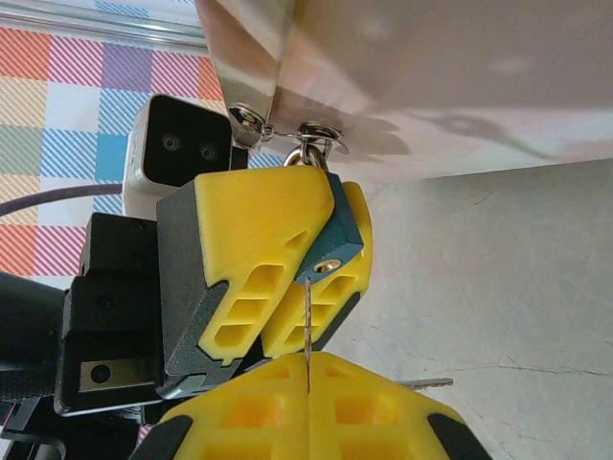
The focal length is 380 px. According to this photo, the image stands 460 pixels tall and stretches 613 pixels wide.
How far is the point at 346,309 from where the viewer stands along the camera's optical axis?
12.9 centimetres

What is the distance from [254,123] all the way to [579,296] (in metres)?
0.134

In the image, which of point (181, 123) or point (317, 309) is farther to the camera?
point (181, 123)

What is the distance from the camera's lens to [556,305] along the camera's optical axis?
0.488 feet

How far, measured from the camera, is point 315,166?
0.111 m

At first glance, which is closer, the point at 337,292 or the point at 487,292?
the point at 337,292

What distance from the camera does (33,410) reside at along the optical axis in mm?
192

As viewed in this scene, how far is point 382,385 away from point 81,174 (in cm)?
74.7

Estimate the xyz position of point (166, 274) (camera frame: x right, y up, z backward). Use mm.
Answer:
(-42, -13, -116)

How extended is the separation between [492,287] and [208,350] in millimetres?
140

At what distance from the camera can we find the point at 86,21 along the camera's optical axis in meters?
0.675

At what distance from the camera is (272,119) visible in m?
0.106

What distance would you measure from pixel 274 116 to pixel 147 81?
729mm

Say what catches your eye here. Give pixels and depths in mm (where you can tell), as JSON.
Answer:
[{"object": "key", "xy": [307, 327]}, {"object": "padlock", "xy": [330, 244], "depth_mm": 98}]

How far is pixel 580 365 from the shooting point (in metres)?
0.138

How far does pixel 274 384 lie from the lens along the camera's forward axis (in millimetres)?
75

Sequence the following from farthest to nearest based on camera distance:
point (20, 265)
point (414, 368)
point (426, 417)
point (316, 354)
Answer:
point (20, 265), point (414, 368), point (316, 354), point (426, 417)

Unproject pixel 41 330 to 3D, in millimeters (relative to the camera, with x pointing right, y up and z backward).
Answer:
(-119, -45, -170)
